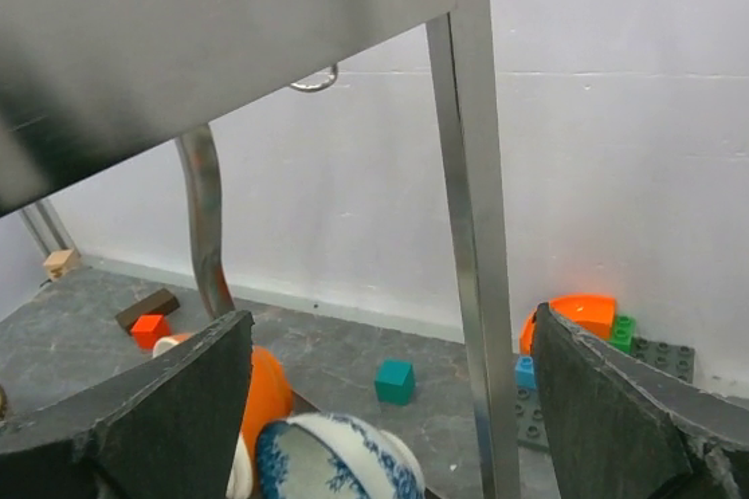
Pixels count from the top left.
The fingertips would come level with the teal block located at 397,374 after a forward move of 143 mm.
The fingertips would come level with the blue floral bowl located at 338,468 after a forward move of 10 mm.
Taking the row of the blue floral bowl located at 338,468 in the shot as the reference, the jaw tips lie above it.
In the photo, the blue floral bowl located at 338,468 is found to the left of the gripper.
